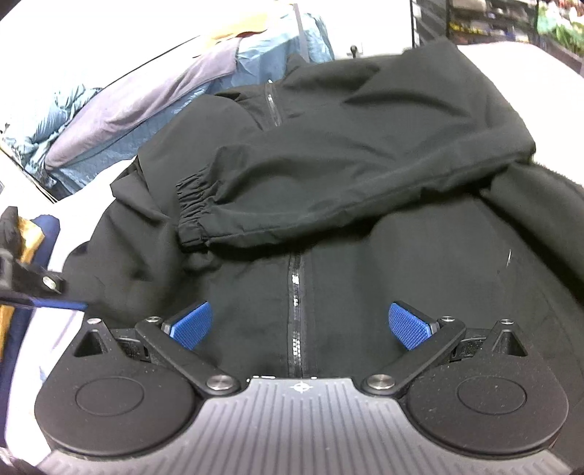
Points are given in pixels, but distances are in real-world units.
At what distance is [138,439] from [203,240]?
227mm

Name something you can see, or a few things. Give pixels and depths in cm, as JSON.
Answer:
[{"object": "zip", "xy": [295, 311], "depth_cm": 20.9}]

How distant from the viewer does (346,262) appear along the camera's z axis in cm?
21.5

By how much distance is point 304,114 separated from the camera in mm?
295

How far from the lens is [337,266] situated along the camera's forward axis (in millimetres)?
216

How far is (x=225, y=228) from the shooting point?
0.797 ft

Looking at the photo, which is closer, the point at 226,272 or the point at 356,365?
the point at 356,365

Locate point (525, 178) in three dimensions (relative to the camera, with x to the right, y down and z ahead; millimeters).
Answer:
(180, -49, 157)

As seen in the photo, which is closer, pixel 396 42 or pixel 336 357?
pixel 336 357

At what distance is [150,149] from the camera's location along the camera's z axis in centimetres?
34.2

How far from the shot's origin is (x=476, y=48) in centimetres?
30.7

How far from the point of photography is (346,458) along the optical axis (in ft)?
0.114

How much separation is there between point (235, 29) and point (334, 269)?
76.7 cm

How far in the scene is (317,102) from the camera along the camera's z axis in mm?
319

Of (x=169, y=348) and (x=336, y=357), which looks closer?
(x=169, y=348)

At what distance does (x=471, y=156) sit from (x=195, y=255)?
263 millimetres

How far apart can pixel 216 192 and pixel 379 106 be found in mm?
203

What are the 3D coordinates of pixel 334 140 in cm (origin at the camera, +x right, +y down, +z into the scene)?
(3.5, -10.0, 26.1)
